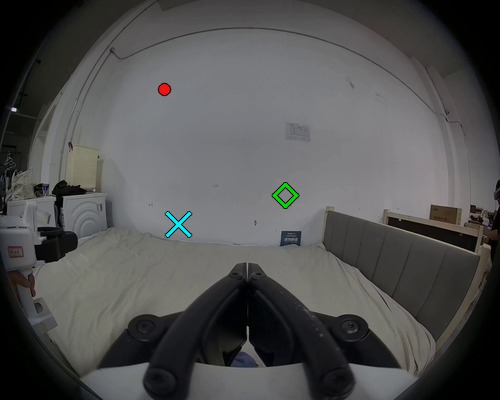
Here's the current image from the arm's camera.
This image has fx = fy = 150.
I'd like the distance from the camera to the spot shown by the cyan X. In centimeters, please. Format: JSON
{"estimate_cm": 118.5}

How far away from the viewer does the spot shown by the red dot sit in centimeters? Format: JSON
{"estimate_cm": 109.8}

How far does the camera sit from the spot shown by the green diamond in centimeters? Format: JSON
{"estimate_cm": 117.6}

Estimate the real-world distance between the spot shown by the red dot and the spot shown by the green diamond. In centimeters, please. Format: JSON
{"estimate_cm": 164.8}

